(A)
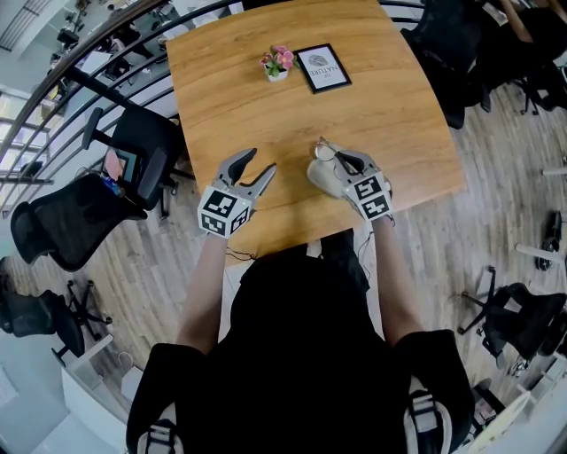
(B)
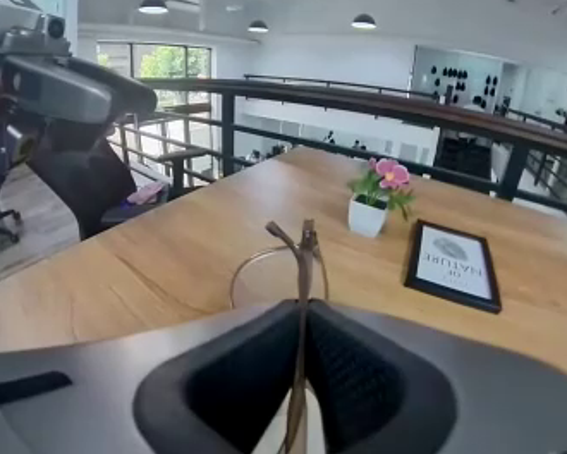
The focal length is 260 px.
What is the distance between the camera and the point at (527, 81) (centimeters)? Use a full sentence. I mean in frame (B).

Along the camera's viewing axis, the point at (527, 81) is 380.6 cm out.

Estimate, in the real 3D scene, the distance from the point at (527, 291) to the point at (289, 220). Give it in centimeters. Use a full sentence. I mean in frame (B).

From the point at (527, 291) to the point at (289, 220) it is 45.8 cm.

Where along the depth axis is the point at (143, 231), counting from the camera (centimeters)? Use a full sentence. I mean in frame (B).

The depth of the point at (143, 231) is 45.8 cm.

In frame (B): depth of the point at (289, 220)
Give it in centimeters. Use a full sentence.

The distance between the camera and the point at (289, 220) comes out to 51.7 cm.

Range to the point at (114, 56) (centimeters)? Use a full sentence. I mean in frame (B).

Looking through the camera, the point at (114, 56) is about 442.1 cm away.

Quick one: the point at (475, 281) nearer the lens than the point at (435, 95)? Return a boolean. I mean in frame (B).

True

